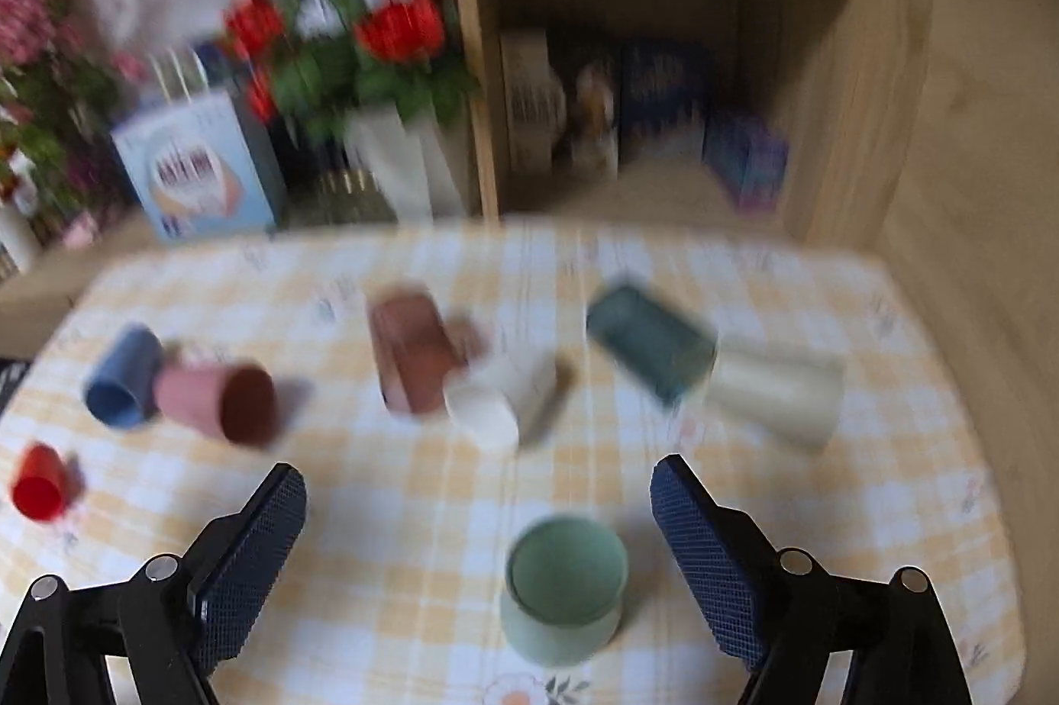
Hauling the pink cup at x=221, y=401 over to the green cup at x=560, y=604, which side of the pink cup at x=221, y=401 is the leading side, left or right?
Right.
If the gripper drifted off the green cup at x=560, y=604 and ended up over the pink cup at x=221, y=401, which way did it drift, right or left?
Left.
